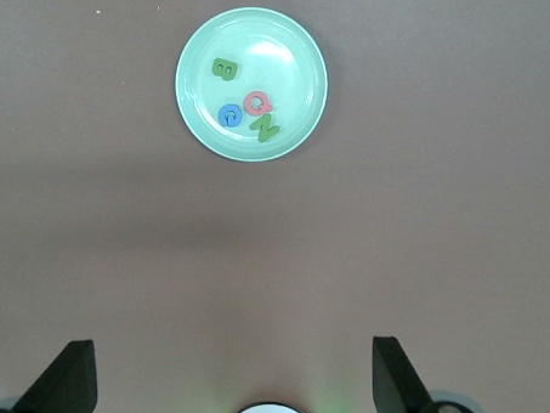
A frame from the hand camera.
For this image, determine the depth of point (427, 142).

approx. 64.2 cm

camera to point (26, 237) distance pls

approx. 69.4 cm

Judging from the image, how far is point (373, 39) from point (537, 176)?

approx. 29.6 cm

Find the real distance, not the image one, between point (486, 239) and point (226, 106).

approx. 41.3 cm

